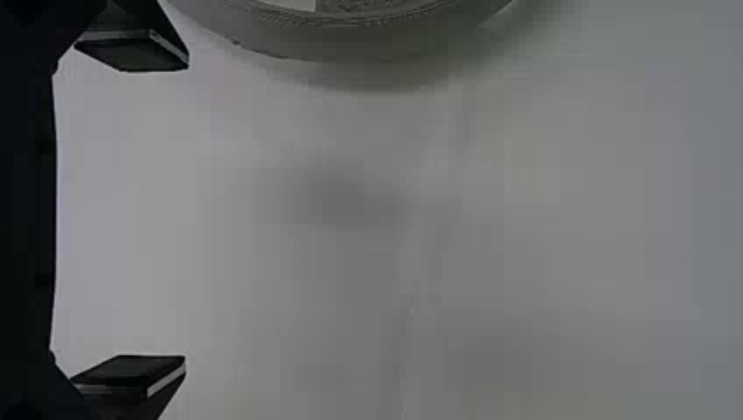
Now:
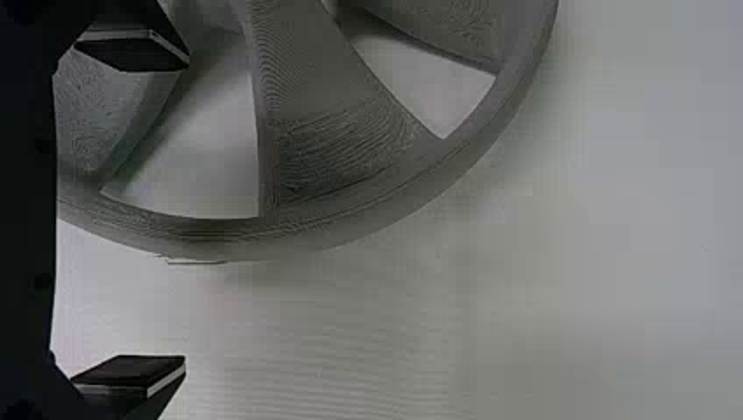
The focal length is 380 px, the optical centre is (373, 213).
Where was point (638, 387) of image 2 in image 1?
[585, 223]
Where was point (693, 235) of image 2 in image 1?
[663, 116]
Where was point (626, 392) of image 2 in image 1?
[575, 225]
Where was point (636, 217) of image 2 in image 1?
[621, 94]
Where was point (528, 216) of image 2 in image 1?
[531, 77]
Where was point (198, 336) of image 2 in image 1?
[249, 126]
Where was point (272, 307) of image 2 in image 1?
[310, 113]
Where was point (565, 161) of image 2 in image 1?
[573, 37]
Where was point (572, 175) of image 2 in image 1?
[576, 50]
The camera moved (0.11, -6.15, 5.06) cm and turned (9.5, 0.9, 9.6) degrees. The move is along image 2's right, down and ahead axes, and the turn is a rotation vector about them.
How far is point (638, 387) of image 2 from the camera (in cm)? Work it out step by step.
In image 1: (585, 223)
Lens distortion: small
Corrected for the turn = (585, 223) rotated by (-9.5, -0.9, -9.6) degrees = (583, 251)
Disparity in y = 251 − 387 = -136 px
Pixels from centre = 251 − 213 = 38 px
Depth = (focal length × move down − pixels from centre × move ahead) ÷ disparity = (380 × (-6.15) − 38 × 5.06) ÷ (-136) = (-2337 − 192.28) ÷ (-136) = -2529.28 ÷ (-136) = 18.6 cm
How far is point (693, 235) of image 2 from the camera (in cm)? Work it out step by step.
In image 1: (663, 116)
Lens distortion: small
Corrected for the turn = (663, 116) rotated by (-9.5, -0.9, -9.6) degrees = (629, 138)
Disparity in y = 138 − 235 = -97 px
Pixels from centre = 138 − 213 = -75 px
Depth = (focal length × move down − pixels from centre × move ahead) ÷ disparity = (380 × (-6.15) − (-75) × 5.06) ÷ (-97) = (-2337 − (-379.5)) ÷ (-97) = -1957.5 ÷ (-97) = 20.2 cm
